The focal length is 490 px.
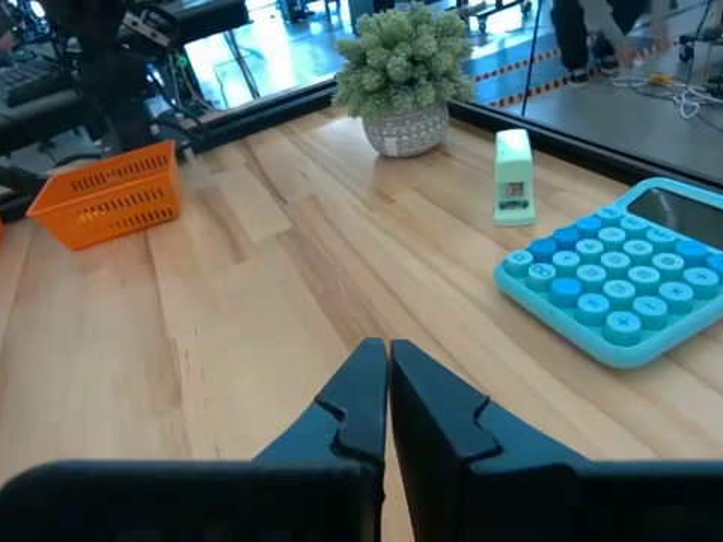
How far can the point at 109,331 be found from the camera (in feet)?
1.27

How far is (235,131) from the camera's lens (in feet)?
2.34

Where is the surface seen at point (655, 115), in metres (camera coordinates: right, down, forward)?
(1.483, -0.786, 2.494)

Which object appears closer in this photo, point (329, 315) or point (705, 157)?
point (329, 315)

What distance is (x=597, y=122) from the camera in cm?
256.6

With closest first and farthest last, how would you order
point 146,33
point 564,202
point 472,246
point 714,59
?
point 472,246 → point 564,202 → point 146,33 → point 714,59

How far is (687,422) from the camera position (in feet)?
0.78

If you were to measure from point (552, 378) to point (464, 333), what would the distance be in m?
0.06

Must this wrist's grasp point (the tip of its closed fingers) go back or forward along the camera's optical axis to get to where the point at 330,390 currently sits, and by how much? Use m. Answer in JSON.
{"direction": "back", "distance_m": 0.032}

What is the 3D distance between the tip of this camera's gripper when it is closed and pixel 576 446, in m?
0.17

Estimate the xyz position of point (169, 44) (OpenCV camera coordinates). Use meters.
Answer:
(-0.208, -0.246, 0.520)

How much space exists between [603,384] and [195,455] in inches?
9.05

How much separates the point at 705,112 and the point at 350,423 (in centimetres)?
297.5

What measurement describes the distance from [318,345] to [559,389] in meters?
0.15

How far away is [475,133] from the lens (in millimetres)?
565

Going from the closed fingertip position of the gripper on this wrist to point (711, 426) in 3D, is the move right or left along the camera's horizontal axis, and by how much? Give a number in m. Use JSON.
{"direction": "right", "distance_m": 0.159}

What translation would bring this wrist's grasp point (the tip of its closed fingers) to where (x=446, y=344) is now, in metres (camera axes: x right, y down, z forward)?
(0.047, 0.027, 0.200)

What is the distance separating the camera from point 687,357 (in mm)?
268

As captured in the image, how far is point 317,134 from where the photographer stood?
2.190 ft

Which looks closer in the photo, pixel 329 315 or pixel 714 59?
pixel 329 315

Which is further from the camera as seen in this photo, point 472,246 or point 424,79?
point 424,79

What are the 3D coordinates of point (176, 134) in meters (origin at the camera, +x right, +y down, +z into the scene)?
(-0.265, -0.195, 0.689)

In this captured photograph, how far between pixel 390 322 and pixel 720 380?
184 mm

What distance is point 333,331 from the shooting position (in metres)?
0.34

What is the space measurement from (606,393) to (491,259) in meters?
0.14

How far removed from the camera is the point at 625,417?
0.25 m

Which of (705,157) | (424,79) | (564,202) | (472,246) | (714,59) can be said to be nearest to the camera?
(472,246)
